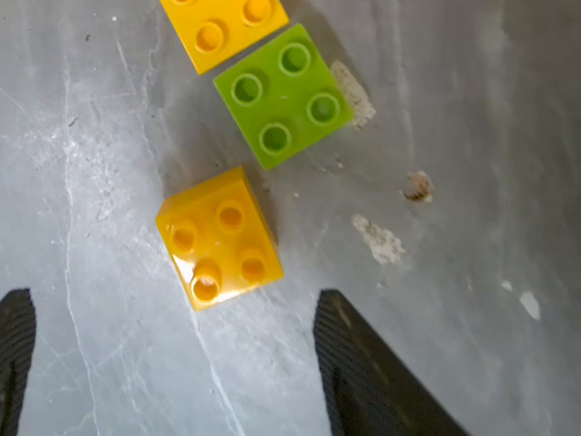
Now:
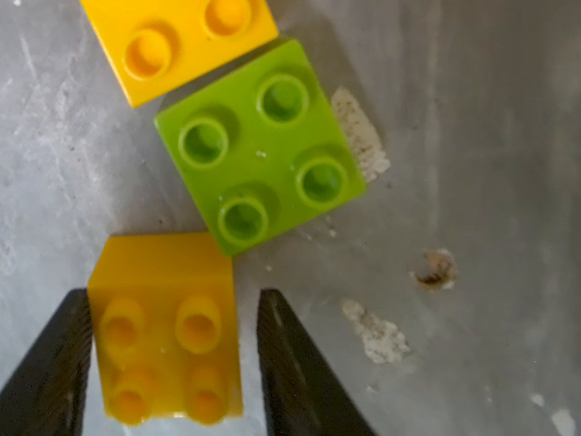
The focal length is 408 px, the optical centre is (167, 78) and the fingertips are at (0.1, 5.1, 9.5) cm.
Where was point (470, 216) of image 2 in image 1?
[437, 145]
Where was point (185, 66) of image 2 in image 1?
[232, 44]
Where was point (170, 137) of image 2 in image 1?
[224, 89]
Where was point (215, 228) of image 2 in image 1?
[256, 146]
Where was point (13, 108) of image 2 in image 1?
[112, 90]
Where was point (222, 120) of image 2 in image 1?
[257, 74]
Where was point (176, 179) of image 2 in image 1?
[228, 124]
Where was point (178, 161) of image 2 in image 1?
[230, 104]
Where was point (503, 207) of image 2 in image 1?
[459, 137]
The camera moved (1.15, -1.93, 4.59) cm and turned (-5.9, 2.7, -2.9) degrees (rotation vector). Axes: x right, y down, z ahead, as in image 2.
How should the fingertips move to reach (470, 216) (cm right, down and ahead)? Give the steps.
Same point in image 1: (437, 145)
Lens distortion: small
Without the rotation = (437, 145) rotated by (5.9, -2.7, 2.9) degrees = (404, 114)
Shift in y = 114 − 216 = -102 px
Pixels from centre = 114 − 78 = 36 px
Depth = (focal length × move down − pixels from centre × move ahead) / shift = (408 × (-1.93) − 36 × 4.59) / (-102) = (-787.44 − 165.24) / (-102) = -952.68 / (-102) = 9.3 cm
Right of the camera ≈ 6.9 cm
Down from the camera ≈ 2.9 cm
Offset = (right, down, depth) − fingertips = (6.9, 2.9, 9.3) − (0.1, 5.1, 9.5) = (6.8, -2.2, -0.2) cm
Between the fingers? no
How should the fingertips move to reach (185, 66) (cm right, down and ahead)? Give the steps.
Same point in image 1: (232, 44)
Lens distortion: small
Without the rotation = (232, 44) rotated by (5.9, -2.7, 2.9) degrees = (216, 4)
Shift in y = 4 − 66 = -62 px
Pixels from centre = 4 − 78 = -74 px
Depth = (focal length × move down − pixels from centre × move ahead) / shift = (408 × (-1.93) − (-74) × 4.59) / (-62) = (-787.44 − (-339.66)) / (-62) = -447.78 / (-62) = 7.2 cm
Right of the camera = (x − centre x) × depth / focal length = (185 − 167) × 7.2 / 408 = 0.3 cm
Down from the camera = (y − centre y) × depth / focal length = (66 − 78) × 7.2 / 408 = -0.2 cm
Offset = (right, down, depth) − fingertips = (0.3, -0.2, 7.2) − (0.1, 5.1, 9.5) = (0.2, -5.3, -2.3) cm
Between the fingers? no
